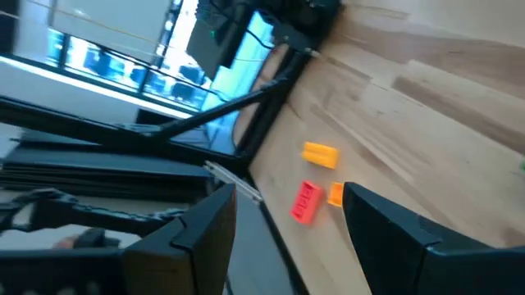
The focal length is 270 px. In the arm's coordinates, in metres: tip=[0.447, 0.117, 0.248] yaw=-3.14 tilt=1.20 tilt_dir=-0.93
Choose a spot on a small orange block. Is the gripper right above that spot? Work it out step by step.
Small orange block: pixel (320, 154)
Going straight down, the gripper lands at: (523, 244)
Gap right in the picture ≈ -0.197 m
Gap up in the picture ≈ 0.159 m
Picture right, in the arm's axes = (cos(yaw), sin(yaw)) = (cos(-3.14), sin(-3.14)) = (-1.000, -0.002)
Picture up, in the arm's axes = (-sin(yaw), cos(yaw)) = (0.002, -1.000)
Move = gap right × picture right + gap up × picture up = -0.197 × (-1.000, -0.002) + 0.159 × (0.002, -1.000) = (0.197, -0.159) m
Target = tip + move = (0.447, 0.117) + (0.197, -0.159) = (0.644, -0.042) m
Distance to move = √(0.197² + (-0.159)²) = 0.253 m
Lined up (within 0.02 m)? 0.253 ≥ 0.02, so no
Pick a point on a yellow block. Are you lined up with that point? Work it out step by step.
Yellow block: pixel (336, 189)
Going straight down, the gripper lands at: (523, 244)
Gap right in the picture ≈ -0.174 m
Gap up in the picture ≈ 0.093 m
Picture right, in the arm's axes = (cos(yaw), sin(yaw)) = (cos(-3.14), sin(-3.14)) = (-1.000, -0.002)
Picture up, in the arm's axes = (-sin(yaw), cos(yaw)) = (0.002, -1.000)
Move = gap right × picture right + gap up × picture up = -0.174 × (-1.000, -0.002) + 0.093 × (0.002, -1.000) = (0.174, -0.093) m
Target = tip + move = (0.447, 0.117) + (0.174, -0.093) = (0.621, 0.024) m
Distance to move = √(0.174² + (-0.093)²) = 0.197 m
Lined up (within 0.02 m)? 0.197 ≥ 0.02, so no
